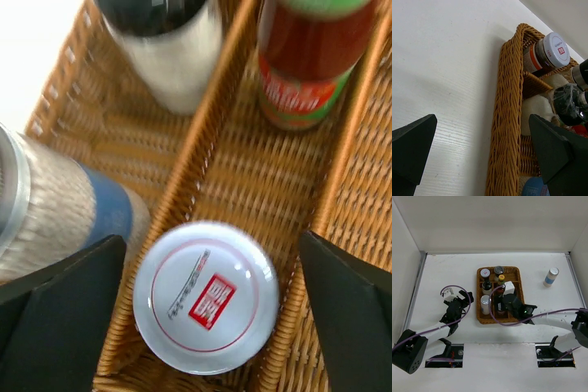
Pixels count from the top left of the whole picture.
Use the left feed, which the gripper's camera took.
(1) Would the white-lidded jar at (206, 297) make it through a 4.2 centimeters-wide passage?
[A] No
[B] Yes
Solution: [A] No
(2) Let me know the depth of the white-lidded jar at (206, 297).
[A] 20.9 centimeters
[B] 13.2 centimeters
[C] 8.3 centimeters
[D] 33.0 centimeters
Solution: [B] 13.2 centimeters
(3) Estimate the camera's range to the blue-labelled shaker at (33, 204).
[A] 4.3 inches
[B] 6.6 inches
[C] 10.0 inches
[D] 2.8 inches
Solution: [A] 4.3 inches
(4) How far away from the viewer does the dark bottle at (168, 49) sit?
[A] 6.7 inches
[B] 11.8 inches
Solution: [A] 6.7 inches
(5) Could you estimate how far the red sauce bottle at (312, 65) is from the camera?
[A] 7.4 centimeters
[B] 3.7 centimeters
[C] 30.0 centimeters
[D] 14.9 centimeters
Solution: [D] 14.9 centimeters
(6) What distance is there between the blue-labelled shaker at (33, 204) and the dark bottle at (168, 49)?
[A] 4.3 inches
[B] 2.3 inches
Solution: [A] 4.3 inches
